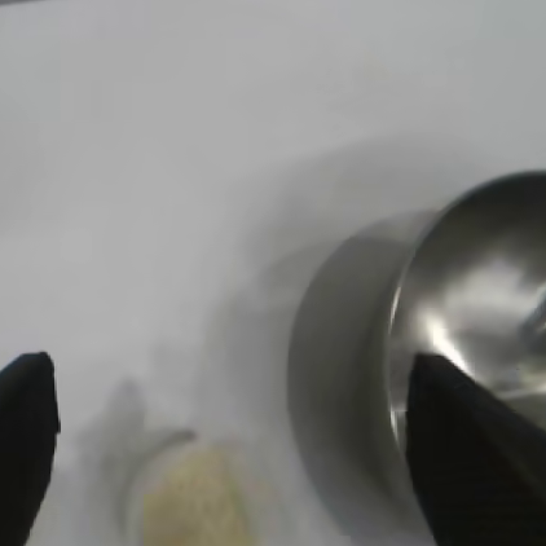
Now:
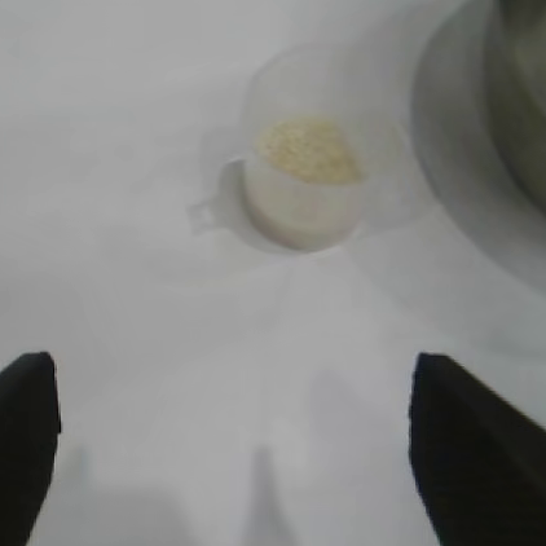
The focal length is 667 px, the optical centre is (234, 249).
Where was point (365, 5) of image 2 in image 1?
[225, 286]
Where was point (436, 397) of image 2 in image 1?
on the gripper
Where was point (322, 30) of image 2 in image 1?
[182, 322]
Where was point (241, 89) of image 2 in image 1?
[94, 413]
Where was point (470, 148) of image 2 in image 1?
[330, 463]
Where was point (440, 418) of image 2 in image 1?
on the gripper
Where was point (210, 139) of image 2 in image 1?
[61, 488]
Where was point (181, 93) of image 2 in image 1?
hidden
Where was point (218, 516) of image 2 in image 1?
out of view
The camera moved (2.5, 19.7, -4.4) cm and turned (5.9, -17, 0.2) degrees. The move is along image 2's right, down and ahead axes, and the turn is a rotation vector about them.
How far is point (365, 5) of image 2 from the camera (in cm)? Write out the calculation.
Same point in image 1: (225, 286)
Lens distortion: small
Corrected for the turn = (225, 286) rotated by (-5.9, 17, -0.2) degrees = (430, 359)
Disparity in y = 359 - 5 = 354 px
Pixels from centre = 359 - 249 = 110 px
Depth = (focal length · move down - pixels from centre · move ahead) / disparity = (667 · 19.7 - 110 · (-4.4)) / 354 = (13139.9 - (-484)) / 354 = 13623.9 / 354 = 38.5 cm
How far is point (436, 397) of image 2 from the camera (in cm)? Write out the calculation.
Same point in image 1: it moves with the camera, so can't triangulate
Estimated depth ≈ 11.0 cm
